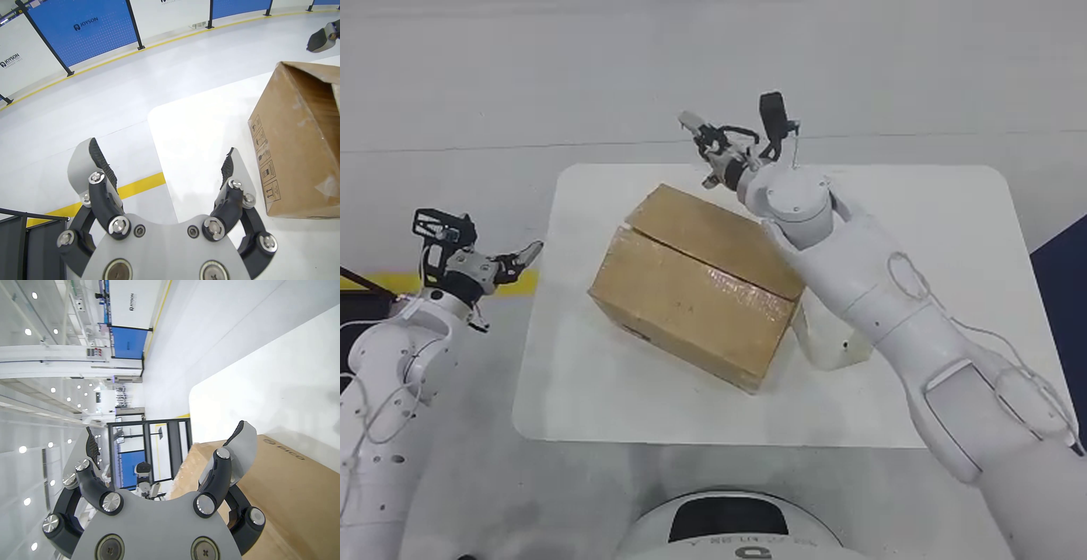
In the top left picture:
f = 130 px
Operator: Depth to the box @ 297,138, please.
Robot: 16.8 cm
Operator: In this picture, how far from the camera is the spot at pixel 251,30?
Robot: 209.2 cm
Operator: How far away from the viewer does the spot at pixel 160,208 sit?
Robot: 90.5 cm
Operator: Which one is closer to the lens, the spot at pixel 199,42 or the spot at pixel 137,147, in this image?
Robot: The spot at pixel 137,147
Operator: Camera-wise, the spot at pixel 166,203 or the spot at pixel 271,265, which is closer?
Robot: The spot at pixel 271,265
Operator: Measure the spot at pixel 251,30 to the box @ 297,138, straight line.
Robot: 308.9 cm
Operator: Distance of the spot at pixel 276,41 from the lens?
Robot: 181.7 cm
